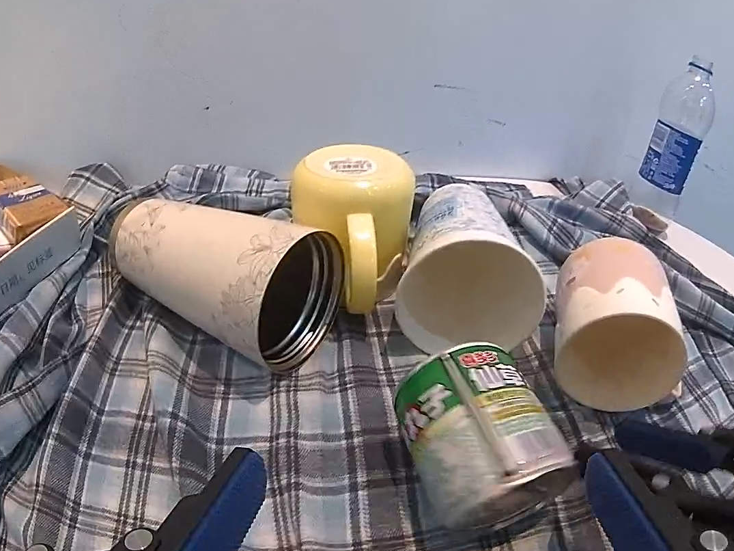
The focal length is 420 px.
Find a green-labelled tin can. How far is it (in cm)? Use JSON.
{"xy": [489, 453], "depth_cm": 16.3}
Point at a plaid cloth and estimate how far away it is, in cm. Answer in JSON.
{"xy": [91, 407], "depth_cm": 19.3}
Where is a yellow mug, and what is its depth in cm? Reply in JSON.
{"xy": [352, 191], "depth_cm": 24.2}
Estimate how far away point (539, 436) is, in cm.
16.8
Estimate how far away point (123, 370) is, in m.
0.223
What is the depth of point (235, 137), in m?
0.374
